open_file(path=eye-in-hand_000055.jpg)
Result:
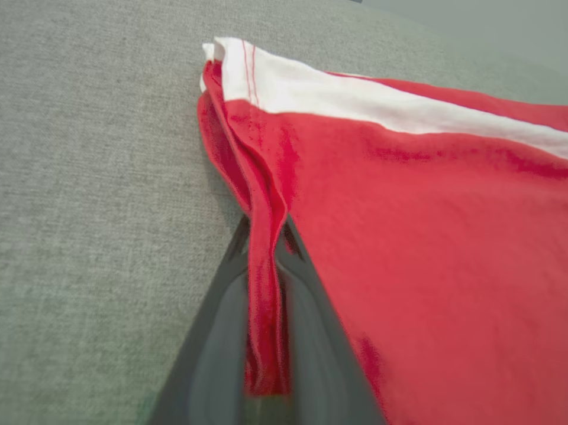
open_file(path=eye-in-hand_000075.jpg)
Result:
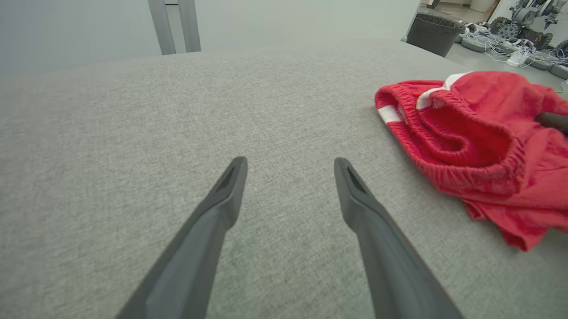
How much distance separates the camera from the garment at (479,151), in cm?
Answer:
14.6
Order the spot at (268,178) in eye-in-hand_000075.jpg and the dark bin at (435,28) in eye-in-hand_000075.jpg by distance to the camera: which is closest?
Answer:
spot at (268,178) in eye-in-hand_000075.jpg
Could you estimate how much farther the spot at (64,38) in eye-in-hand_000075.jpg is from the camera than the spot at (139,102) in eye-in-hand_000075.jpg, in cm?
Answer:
22.6
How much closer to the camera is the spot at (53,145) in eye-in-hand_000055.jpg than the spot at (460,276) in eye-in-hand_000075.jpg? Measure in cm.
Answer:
2.2
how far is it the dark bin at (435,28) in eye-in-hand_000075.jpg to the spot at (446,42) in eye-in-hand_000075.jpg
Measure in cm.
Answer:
10.0
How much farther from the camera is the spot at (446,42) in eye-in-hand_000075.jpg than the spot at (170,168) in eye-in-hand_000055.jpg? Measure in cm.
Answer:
94.3
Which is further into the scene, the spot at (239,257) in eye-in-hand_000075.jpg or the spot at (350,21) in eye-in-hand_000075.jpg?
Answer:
spot at (350,21) in eye-in-hand_000075.jpg
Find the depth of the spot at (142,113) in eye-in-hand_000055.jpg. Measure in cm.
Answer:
11.5
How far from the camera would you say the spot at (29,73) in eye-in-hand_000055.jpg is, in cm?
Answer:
10.8
